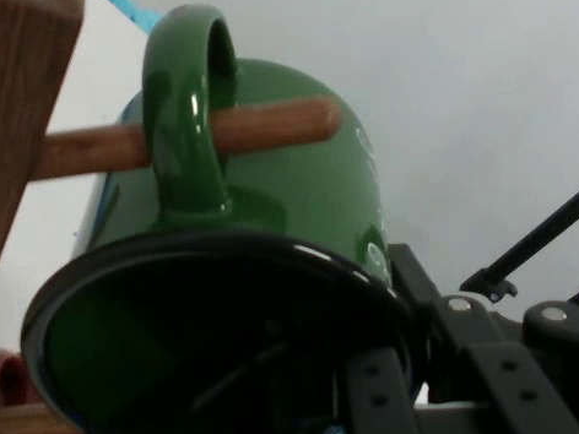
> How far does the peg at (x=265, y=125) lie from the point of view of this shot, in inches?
6.1 inches
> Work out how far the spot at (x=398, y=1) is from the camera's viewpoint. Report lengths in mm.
863 millimetres
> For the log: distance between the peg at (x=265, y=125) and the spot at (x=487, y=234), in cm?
92.9 centimetres
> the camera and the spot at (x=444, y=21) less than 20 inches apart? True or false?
false
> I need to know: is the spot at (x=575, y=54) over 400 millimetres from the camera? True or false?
true
